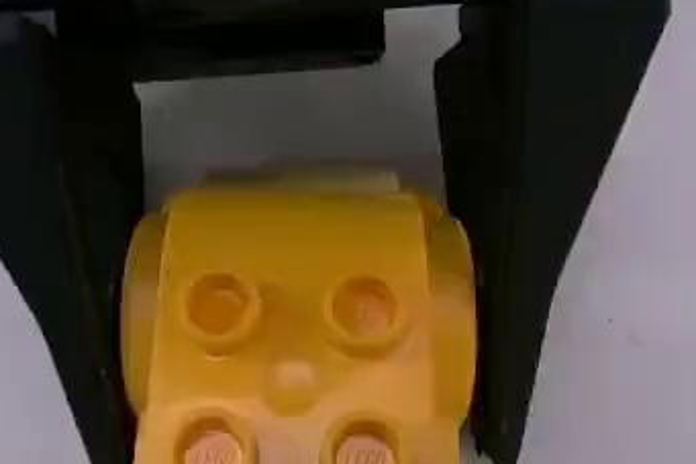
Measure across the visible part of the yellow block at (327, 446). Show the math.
Physical size ≈ 3.6 cm
Opposite edges: (137, 446), (458, 446)
Apparent size = 458 − 137 = 321 px
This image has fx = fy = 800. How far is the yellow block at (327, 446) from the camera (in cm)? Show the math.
Distance from the camera = focal length × physical size / apparent size = 800 × 3.6 / 321 = 9.0 cm
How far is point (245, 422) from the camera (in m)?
0.087
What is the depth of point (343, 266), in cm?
9.6
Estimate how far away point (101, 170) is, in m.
0.117
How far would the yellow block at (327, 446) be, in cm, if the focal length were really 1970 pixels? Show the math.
Distance from the camera = focal length × physical size / apparent size = 1970 × 3.6 / 321 = 22.1 cm
